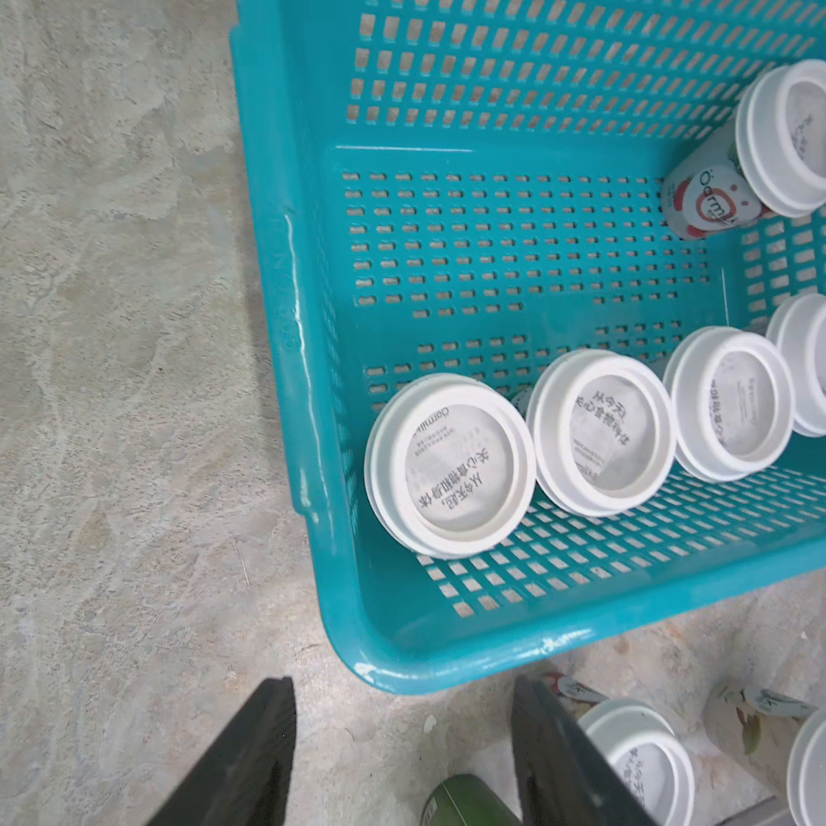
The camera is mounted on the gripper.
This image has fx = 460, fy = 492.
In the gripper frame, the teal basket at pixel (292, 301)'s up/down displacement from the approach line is 2.3 inches up.
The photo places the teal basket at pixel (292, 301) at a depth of 5.5 inches.
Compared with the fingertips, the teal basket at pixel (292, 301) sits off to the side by 1.4 inches to the left.
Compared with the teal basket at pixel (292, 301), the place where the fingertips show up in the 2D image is lower.
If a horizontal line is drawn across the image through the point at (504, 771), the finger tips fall above it.
